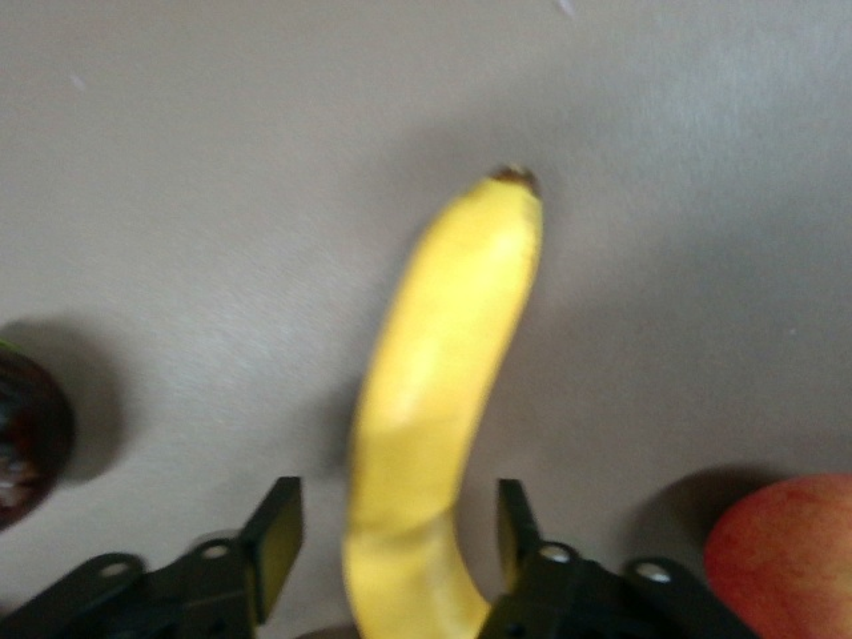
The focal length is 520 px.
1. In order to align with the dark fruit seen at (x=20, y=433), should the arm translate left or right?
left
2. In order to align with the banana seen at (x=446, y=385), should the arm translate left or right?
right
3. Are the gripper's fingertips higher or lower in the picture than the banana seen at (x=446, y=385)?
lower
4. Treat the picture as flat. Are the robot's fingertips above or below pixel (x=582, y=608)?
above
